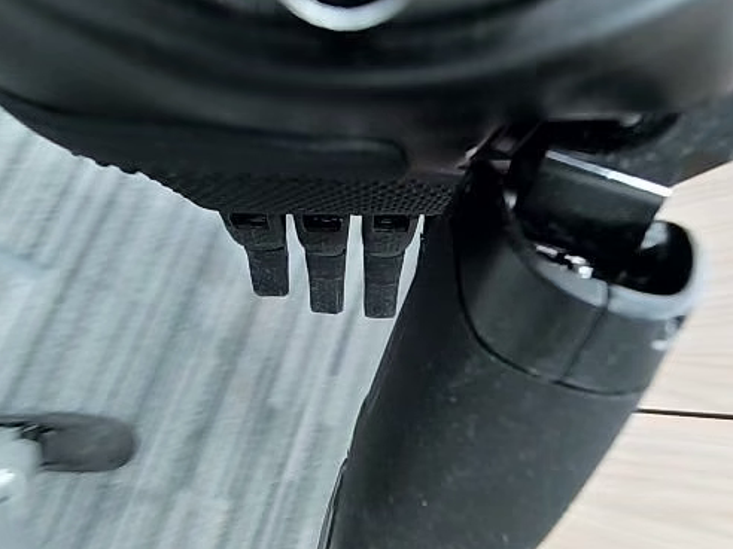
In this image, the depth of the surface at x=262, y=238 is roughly 0.135m.
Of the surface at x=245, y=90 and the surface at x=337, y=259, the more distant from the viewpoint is the surface at x=337, y=259.
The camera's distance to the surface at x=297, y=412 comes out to 0.696m.
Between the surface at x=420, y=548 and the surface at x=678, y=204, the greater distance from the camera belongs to the surface at x=678, y=204.
